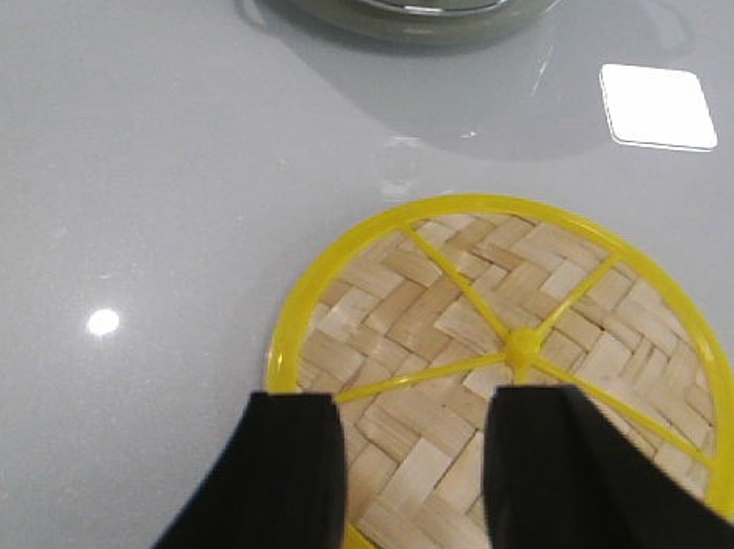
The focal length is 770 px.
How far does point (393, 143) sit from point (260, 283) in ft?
0.413

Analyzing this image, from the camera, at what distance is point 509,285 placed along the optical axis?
366 mm

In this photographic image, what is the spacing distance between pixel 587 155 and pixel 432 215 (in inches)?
4.96

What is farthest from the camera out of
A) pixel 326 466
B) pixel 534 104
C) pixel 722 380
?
pixel 534 104

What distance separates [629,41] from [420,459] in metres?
0.364

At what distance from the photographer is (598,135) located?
0.476 m

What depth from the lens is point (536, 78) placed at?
1.643ft

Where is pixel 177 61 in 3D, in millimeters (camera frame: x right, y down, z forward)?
(-116, -131, 474)

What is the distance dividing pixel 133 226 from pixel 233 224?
5.0 cm

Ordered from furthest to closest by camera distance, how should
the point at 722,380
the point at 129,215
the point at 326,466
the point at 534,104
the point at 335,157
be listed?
the point at 534,104, the point at 335,157, the point at 129,215, the point at 722,380, the point at 326,466

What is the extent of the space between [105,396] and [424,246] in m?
0.162

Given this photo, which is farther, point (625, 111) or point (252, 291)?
point (625, 111)

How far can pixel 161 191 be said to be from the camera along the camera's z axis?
0.417 metres

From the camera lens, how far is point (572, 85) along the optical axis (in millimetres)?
500

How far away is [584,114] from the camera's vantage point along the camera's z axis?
0.486 metres

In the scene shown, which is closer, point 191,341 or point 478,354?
point 478,354

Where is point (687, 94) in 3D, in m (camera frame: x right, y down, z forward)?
(0.216, -0.121, 0.507)

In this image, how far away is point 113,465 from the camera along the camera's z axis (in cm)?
33.4

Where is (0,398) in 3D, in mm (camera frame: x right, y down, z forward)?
(-157, 53, 345)

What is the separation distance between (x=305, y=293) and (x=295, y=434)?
10.85 inches

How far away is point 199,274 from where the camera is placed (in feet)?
1.281

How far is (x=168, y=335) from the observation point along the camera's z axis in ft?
1.213
